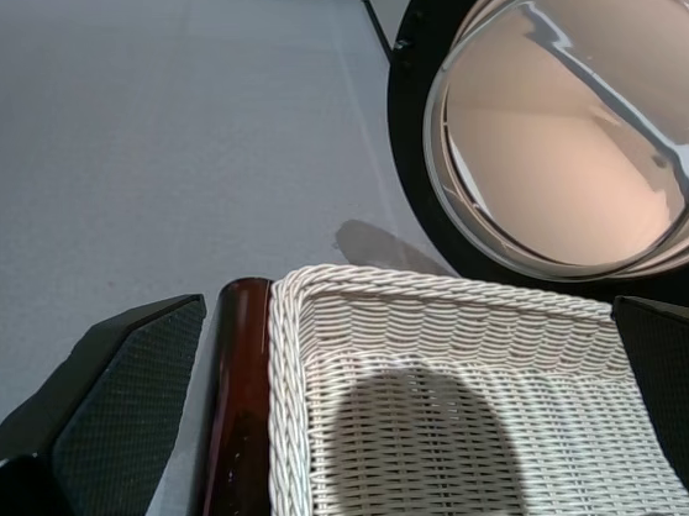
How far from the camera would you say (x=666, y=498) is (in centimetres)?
32.8

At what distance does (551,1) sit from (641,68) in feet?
0.29

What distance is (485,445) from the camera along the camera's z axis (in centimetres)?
31.1

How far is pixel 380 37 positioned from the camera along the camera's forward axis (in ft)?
4.80

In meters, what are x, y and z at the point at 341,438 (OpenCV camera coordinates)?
(-0.002, 0.109, 0.289)

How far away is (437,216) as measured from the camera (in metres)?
0.55

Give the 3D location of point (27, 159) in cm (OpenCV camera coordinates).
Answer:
(-55.5, -17.2, 85.5)

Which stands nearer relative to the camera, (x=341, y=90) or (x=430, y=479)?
(x=430, y=479)

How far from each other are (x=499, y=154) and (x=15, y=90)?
0.98m

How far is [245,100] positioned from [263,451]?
985 millimetres

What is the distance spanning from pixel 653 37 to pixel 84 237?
2.541 ft

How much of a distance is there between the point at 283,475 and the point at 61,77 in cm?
110.3

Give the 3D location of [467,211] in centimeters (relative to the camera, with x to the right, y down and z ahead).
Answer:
(12.2, -4.6, 47.7)

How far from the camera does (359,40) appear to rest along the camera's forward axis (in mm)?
1447

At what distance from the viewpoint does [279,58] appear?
1.27m

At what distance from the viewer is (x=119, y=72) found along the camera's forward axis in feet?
3.54

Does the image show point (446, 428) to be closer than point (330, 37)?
Yes

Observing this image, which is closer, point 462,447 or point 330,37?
point 462,447

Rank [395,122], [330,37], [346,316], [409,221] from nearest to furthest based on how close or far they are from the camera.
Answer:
[346,316]
[395,122]
[409,221]
[330,37]

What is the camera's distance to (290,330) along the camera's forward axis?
26.2cm

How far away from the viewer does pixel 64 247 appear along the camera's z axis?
2.465 feet

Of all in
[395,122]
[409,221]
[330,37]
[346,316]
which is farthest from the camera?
[330,37]
